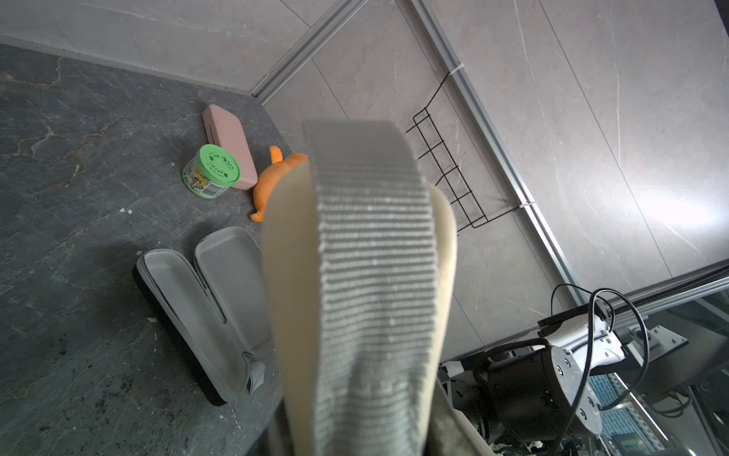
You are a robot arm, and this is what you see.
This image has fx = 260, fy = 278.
Operator: Is the green-lidded jar closest to the left or right edge of the photo?
A) right
B) left
Robot: B
Operator: Which half of a mirrored copy of this photo contains the green-lidded jar, left or right?
A) right
B) left
Robot: A
